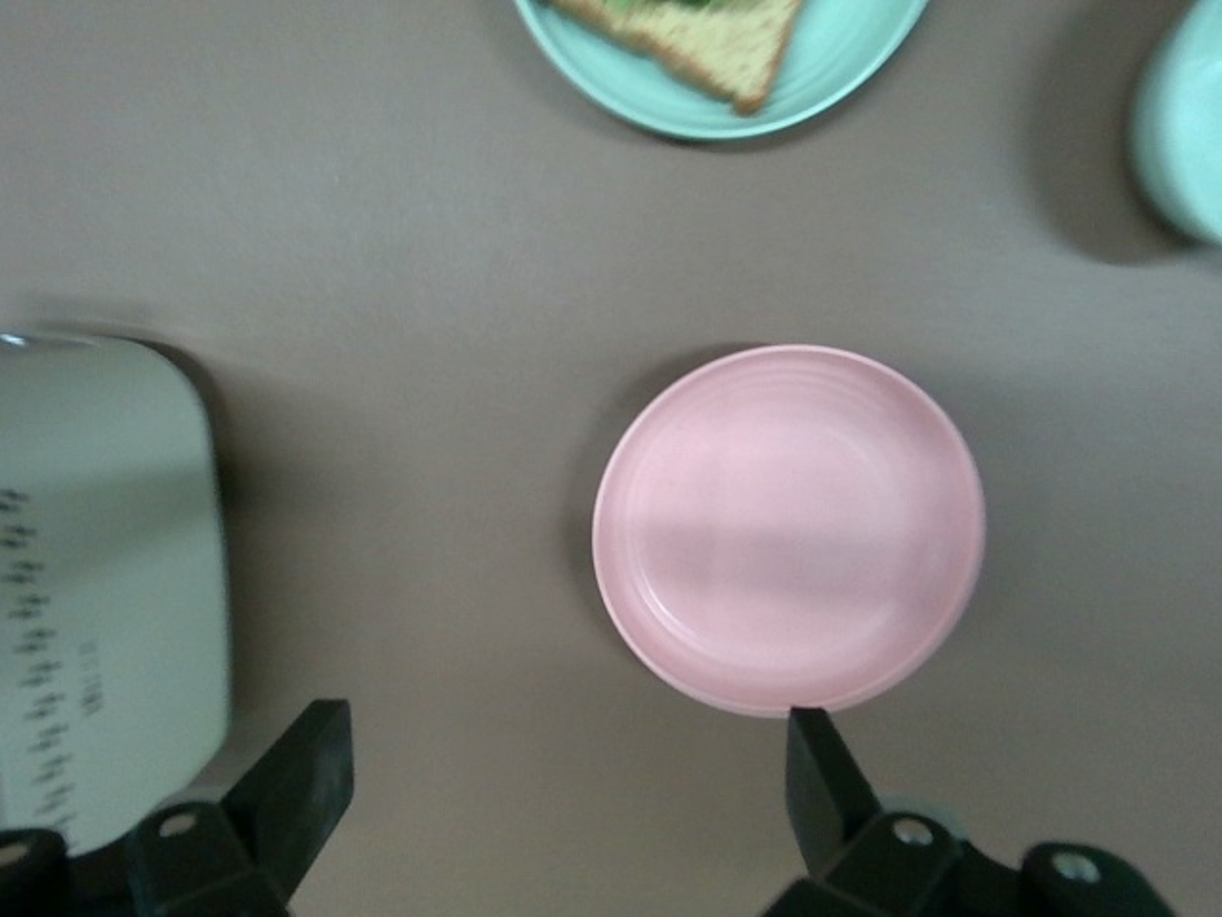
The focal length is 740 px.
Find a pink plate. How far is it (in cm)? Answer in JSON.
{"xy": [791, 507], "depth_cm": 40.1}
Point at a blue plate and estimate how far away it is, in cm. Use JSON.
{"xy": [842, 42], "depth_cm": 34.3}
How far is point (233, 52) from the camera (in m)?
0.353
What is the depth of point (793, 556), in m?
0.407
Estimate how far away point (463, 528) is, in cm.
40.5
